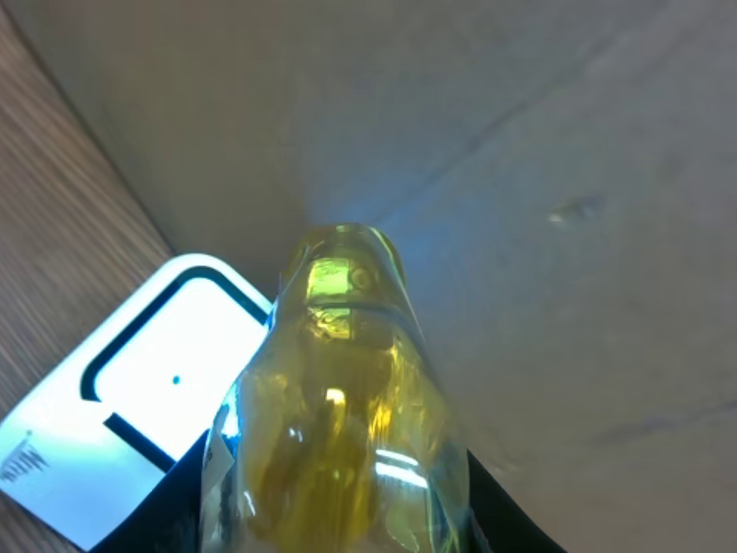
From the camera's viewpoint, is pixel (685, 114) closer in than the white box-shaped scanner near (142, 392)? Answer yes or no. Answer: Yes.
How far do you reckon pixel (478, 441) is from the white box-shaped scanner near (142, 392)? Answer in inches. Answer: 6.9 inches.
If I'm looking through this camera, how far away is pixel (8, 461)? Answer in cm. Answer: 19.9 centimeters.
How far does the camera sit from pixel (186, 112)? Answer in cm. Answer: 29.8 centimeters.
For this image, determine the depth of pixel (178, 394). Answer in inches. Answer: 8.5 inches.
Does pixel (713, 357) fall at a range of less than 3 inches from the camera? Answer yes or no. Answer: No.
